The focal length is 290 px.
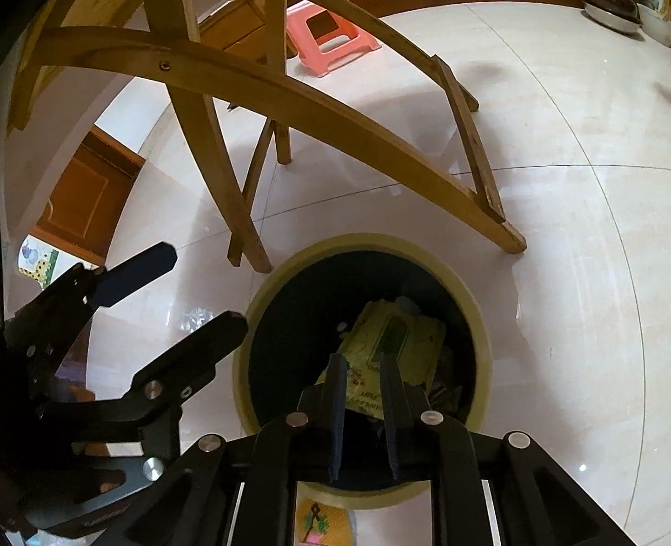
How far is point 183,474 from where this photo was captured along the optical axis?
48mm

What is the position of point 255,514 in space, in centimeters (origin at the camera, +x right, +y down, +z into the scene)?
(-1.7, 4.5, 3.9)

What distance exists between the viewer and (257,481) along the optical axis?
0.156ft

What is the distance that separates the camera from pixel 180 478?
4.7 cm

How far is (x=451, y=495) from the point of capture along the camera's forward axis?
4.1 cm

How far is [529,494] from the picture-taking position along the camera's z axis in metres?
0.04

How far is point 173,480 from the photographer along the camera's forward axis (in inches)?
1.78

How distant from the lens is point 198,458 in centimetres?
5.4

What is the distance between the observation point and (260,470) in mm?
50
